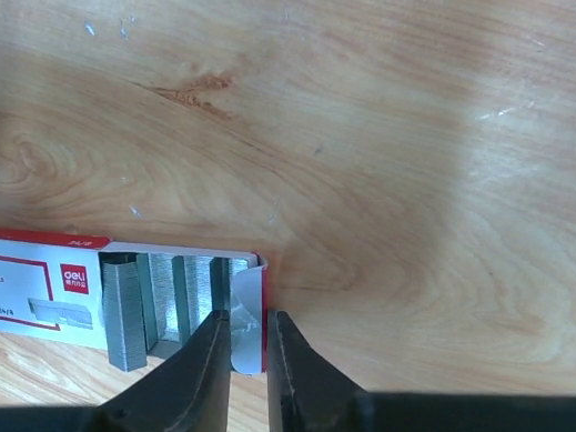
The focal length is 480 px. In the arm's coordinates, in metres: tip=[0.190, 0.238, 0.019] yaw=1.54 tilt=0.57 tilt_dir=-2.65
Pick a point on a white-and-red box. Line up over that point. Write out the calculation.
White-and-red box: pixel (19, 272)
Where the gripper would land: (238, 309)
Offset right in the picture ≈ -0.076 m
Offset up in the picture ≈ 0.009 m
Picture right, in the arm's axes = (cos(yaw), sin(yaw)) = (cos(1.54), sin(1.54)) = (0.031, 1.000)
Picture up, in the arm's axes = (-sin(yaw), cos(yaw)) = (-1.000, 0.031)
Move = offset right × picture right + offset up × picture up = -0.076 × (0.031, 1.000) + 0.009 × (-1.000, 0.031) = (-0.011, -0.076) m
Target = tip + move = (0.190, 0.238) + (-0.011, -0.076) = (0.179, 0.162) m
Distance to move = √((-0.011)² + (-0.076)²) = 0.077 m
Already lined up (within 0.02 m)? 0.077 ≥ 0.02, so no
